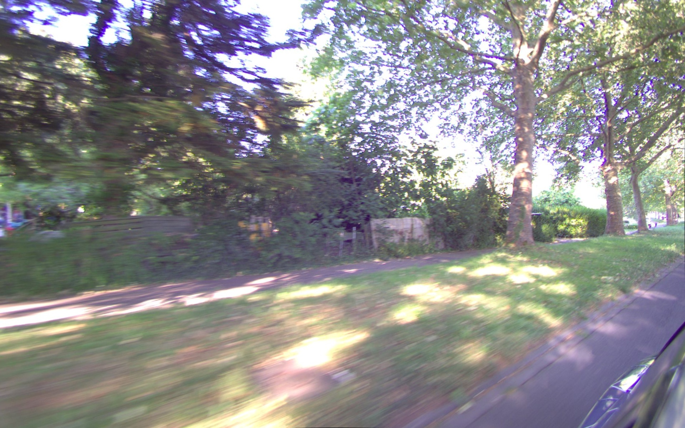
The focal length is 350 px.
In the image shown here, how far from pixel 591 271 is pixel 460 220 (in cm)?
1130

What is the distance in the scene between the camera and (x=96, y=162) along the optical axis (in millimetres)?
6966

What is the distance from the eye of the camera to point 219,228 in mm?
10429

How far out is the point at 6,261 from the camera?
24.6ft

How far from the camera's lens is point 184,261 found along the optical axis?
9.71 m

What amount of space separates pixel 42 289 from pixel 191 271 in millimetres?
3174

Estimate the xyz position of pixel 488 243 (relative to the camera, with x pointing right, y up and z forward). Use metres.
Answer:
(9.09, -1.95, 21.38)

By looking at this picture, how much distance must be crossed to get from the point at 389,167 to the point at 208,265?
41.6 ft

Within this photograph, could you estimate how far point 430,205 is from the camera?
65.9ft

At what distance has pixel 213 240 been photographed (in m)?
10.1

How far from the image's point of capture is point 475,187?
21.8m

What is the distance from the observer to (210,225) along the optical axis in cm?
1020

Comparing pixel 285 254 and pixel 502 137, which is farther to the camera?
pixel 502 137

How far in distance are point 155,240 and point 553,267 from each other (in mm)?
9849

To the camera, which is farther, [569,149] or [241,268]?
[569,149]

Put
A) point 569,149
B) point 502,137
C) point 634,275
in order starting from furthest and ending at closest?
point 569,149, point 502,137, point 634,275

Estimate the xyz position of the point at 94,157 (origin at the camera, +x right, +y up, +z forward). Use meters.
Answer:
(-4.45, 0.92, 6.48)

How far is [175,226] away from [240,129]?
13.5 feet

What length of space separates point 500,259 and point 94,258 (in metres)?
10.2

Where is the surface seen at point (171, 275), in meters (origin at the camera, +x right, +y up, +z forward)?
(-4.50, -1.72, 9.56)

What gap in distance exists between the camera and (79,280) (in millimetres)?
8552

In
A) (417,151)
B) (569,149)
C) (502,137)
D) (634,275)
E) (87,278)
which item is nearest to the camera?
(634,275)

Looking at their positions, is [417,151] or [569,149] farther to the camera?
[569,149]
